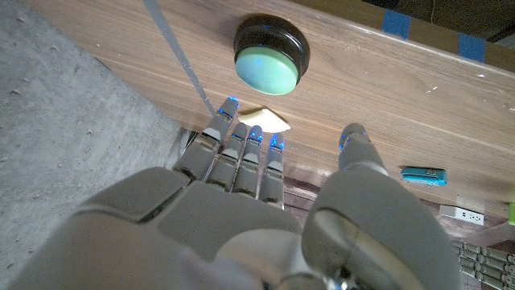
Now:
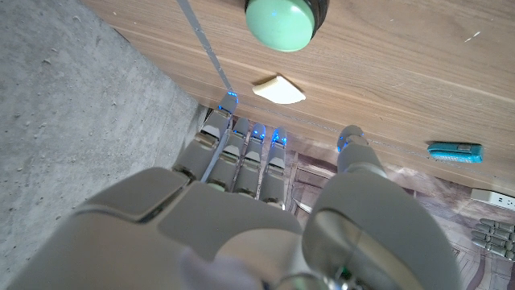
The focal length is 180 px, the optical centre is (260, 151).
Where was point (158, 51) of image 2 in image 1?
[141, 80]
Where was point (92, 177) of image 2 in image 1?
[58, 213]
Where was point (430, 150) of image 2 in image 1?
[402, 174]
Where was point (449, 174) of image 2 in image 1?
[419, 192]
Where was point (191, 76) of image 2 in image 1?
[175, 103]
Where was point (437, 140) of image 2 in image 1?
[408, 165]
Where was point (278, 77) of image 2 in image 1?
[264, 110]
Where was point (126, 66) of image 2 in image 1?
[106, 93]
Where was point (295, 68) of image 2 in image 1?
[281, 103]
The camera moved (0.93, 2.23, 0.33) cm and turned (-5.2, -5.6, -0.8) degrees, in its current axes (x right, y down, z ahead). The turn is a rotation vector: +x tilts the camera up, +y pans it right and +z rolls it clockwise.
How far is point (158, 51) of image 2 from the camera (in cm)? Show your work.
Match in image 1: (141, 80)
Lens distortion: small, but non-square pixels can throw off triangulation
Estimated depth: about 41.6 cm
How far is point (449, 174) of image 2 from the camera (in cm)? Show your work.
Match in image 1: (419, 192)
Lens distortion: small
With the camera's turn undone = (419, 192) rotated by (5.2, 5.6, 0.8) degrees = (449, 181)
Shift in y = 181 - 174 = 7 px, too small to triangulate
Estimated depth: about 69.5 cm
